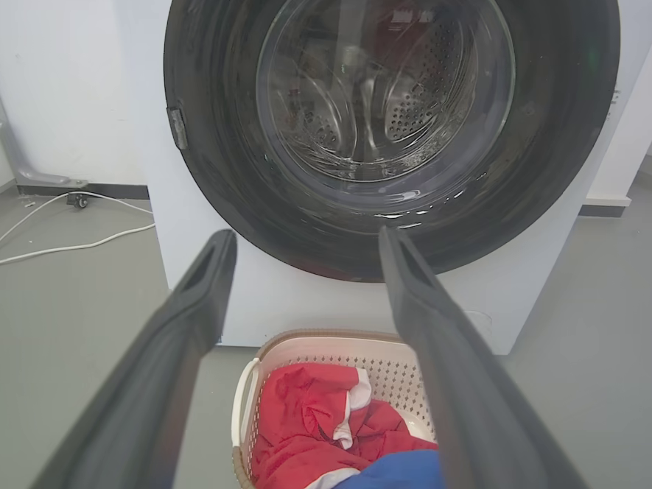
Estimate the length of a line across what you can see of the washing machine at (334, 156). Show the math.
True size ~ 59.6 cm
Endpoints: (141, 156), (602, 156)
Size in the image = 602 - 141 = 461 px
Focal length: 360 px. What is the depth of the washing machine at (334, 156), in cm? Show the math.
Distance = focal length * true size / size in the image = 360 * 59.6 / 461 = 46.5 cm
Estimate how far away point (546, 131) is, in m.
0.41
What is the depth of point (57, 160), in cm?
109.5
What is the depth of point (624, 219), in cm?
117.4
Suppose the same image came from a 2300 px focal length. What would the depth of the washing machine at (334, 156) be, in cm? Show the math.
Distance = focal length * true size / size in the image = 2300 * 59.6 / 461 = 297.4 cm
